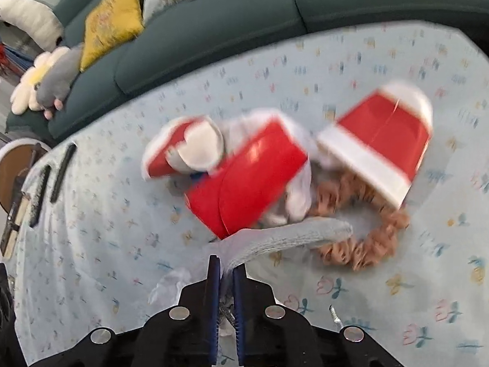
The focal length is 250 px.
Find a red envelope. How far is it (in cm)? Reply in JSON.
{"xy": [230, 200], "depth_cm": 17.0}
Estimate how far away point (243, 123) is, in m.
0.226
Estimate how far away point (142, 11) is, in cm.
90.3
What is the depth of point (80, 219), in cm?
38.6
